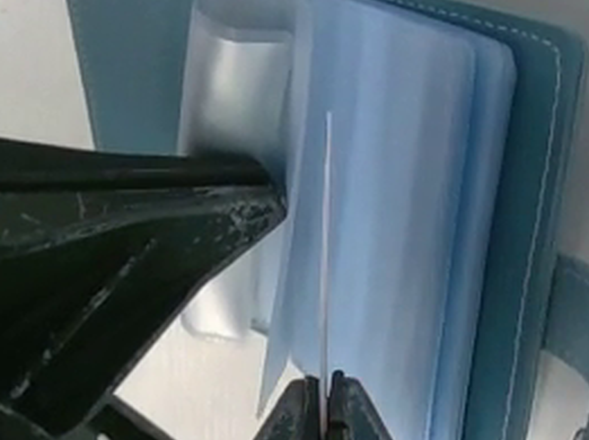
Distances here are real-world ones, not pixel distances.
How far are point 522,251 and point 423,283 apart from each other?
22mm

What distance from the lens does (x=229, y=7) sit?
0.686ft

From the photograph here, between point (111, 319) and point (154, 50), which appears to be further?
point (154, 50)

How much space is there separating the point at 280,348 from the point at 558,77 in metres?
0.11

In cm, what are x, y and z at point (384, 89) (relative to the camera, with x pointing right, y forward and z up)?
(1.8, 17.7, 2.6)

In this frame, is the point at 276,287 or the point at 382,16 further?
the point at 276,287

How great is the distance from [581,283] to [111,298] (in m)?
0.10

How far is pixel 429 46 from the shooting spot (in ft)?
0.55

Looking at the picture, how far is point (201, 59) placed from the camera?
21.0 cm

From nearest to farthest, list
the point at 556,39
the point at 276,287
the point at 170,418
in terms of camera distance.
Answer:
the point at 556,39
the point at 276,287
the point at 170,418

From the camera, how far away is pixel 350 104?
0.608 feet

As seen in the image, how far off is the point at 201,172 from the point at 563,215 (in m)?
0.08

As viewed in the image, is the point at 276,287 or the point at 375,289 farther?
the point at 276,287

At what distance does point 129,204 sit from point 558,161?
91 mm

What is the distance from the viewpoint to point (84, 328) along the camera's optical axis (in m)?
0.21

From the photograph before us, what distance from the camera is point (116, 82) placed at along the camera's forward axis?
0.843ft

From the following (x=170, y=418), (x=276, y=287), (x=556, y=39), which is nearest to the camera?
(x=556, y=39)

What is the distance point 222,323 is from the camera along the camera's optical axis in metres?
0.24

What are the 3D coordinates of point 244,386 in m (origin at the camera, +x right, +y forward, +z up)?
(-0.015, 0.269, -0.051)

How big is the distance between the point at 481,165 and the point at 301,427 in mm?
77

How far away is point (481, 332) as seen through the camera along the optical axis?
0.19 m

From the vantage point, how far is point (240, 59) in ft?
0.67

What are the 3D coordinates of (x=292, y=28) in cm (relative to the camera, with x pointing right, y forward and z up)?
(0.0, 20.0, 4.2)
